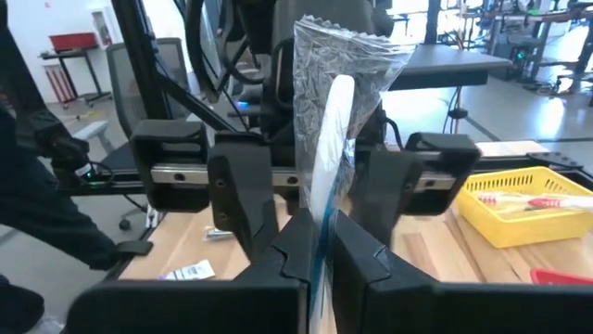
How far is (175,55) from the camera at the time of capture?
1711 millimetres

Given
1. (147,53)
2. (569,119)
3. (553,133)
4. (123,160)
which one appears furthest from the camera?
(569,119)

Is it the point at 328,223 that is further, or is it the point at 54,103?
the point at 54,103

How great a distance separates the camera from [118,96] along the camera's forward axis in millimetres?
1753

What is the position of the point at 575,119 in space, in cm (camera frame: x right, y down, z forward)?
(273.1, -47.5, 288.1)

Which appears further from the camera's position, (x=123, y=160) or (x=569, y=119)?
(x=569, y=119)

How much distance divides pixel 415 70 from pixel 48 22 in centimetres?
560.4

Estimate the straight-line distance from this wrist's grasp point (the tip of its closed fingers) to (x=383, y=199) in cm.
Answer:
4.4

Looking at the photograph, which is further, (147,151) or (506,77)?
(506,77)

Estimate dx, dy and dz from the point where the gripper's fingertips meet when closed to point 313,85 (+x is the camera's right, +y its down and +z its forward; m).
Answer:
(-0.002, -0.053, 0.015)

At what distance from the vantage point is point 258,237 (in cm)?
12.3

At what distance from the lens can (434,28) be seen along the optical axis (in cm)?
121.1

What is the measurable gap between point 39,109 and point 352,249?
691mm

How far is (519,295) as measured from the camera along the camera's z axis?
0.111 feet

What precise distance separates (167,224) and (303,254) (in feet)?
1.623

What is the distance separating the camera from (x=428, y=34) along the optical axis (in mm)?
1225

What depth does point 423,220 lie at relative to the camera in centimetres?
46.4

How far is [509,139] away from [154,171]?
3179mm

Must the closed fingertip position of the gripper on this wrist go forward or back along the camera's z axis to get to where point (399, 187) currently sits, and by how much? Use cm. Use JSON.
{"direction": "forward", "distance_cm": 3.5}

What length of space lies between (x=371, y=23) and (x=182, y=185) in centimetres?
13.4

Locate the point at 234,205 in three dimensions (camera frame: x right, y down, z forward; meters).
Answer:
(-0.028, 0.018, 0.143)

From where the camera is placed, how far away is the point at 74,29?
14.657ft

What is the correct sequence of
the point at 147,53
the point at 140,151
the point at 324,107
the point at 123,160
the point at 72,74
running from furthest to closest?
the point at 72,74
the point at 123,160
the point at 147,53
the point at 140,151
the point at 324,107

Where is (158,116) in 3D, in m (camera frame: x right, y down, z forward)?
(-0.235, -0.090, 0.521)

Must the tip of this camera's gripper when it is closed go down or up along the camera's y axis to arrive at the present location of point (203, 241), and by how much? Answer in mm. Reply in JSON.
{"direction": "down", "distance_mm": 95}

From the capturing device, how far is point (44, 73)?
458.1 cm

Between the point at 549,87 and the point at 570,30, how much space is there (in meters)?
0.909
